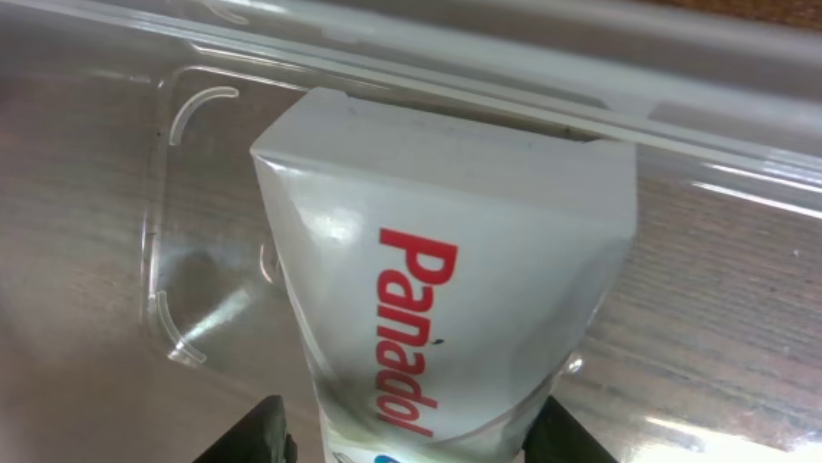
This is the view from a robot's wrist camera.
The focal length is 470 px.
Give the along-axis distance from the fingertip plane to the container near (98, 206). Roughly 9 cm
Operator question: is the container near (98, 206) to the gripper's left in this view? Yes
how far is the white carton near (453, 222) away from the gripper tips Roughly 5 cm
